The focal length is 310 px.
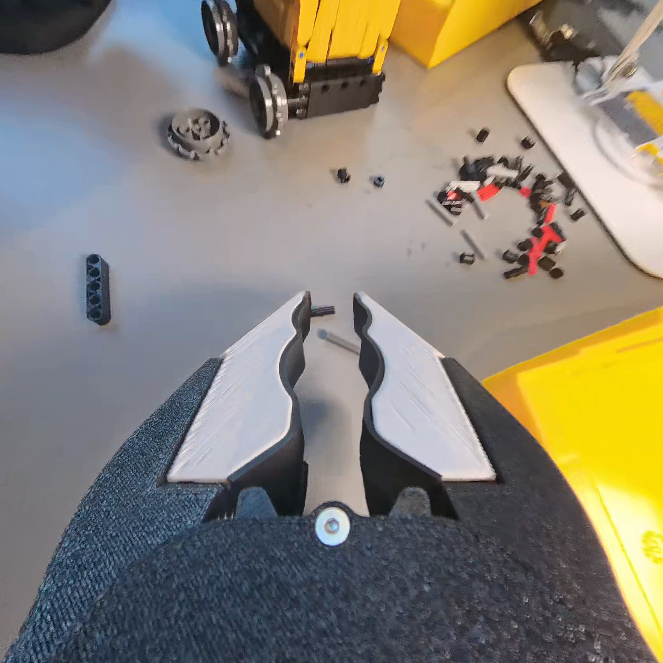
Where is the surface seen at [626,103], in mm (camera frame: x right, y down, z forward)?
(262, -202, 267)

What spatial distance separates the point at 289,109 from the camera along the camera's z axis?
0.230m

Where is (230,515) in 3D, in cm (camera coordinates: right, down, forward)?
(-2.0, 3.8, 6.4)

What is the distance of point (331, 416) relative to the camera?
16.5 centimetres

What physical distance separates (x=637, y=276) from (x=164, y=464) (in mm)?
308

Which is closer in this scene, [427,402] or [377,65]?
[427,402]

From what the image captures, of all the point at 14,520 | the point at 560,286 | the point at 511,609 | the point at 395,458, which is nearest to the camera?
the point at 511,609

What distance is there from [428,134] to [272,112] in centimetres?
12.5

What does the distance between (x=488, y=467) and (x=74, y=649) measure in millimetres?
71

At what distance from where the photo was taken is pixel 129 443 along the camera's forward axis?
0.232ft

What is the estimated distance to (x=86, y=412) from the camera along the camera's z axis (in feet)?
0.501

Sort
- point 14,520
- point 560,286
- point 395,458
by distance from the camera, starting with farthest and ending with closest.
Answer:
point 560,286 > point 14,520 > point 395,458

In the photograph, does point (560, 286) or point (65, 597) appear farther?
point (560, 286)

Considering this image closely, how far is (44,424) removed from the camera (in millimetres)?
149

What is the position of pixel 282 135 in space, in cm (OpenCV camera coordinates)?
(-3.5, -14.3, 22.5)

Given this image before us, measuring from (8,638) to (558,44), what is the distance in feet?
1.832

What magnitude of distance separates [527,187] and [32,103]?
1.163 feet

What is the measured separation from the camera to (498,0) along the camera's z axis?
254mm

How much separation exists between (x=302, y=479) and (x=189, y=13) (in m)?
0.366

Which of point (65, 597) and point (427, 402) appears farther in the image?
point (427, 402)

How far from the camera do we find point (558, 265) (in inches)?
8.49

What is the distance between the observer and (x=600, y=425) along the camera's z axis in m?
0.177

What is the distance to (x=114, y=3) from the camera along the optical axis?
9.74 inches
